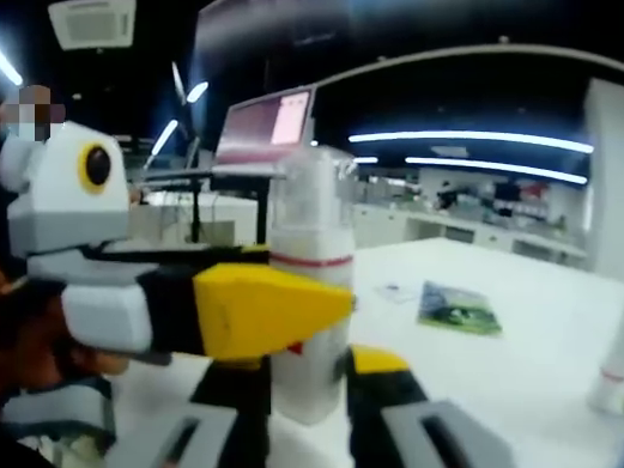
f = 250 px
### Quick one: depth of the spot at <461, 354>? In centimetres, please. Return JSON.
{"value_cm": 19.8}

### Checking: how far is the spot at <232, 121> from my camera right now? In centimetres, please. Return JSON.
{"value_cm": 73.6}

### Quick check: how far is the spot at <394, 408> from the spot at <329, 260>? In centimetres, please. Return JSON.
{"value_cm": 5.5}

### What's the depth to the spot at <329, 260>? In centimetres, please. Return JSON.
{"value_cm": 8.6}

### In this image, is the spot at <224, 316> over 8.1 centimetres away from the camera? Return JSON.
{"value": false}

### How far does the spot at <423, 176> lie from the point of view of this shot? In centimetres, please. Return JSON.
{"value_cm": 504.2}

